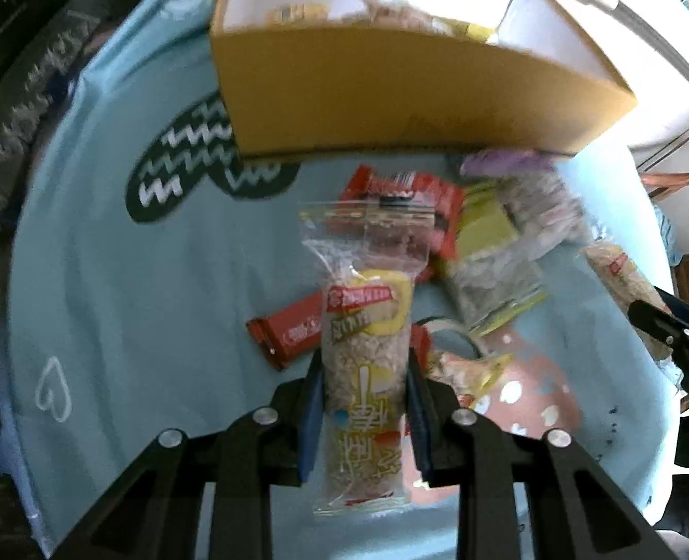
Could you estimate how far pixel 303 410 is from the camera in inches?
3.22

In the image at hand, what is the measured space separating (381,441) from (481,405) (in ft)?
0.404

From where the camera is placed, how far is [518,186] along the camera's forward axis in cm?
21.8

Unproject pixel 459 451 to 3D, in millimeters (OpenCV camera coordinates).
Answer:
(28, 43, 68)

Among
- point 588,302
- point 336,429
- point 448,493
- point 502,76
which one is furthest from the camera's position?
point 588,302

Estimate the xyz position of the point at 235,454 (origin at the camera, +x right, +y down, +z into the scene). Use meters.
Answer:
(-0.026, 0.040, 0.063)

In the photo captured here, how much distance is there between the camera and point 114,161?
213 millimetres

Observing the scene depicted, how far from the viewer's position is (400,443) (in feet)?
0.351

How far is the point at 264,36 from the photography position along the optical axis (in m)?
0.112

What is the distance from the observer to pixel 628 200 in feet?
0.839

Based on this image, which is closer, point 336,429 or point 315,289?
point 336,429

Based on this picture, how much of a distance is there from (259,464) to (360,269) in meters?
0.065

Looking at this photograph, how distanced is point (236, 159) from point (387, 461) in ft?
0.718

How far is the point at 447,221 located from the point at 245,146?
0.141 metres

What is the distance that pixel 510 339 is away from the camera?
205 mm

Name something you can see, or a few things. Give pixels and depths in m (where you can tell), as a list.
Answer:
- green packet (488, 257): 0.202 m
- open yellow box (405, 97): 0.167 m
- purple packet (504, 159): 0.187 m
- clear puffed-rice bar packet (364, 340)
- long red bar (291, 333): 0.180 m

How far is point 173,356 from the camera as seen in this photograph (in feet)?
0.596

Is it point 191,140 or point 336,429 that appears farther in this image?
point 191,140
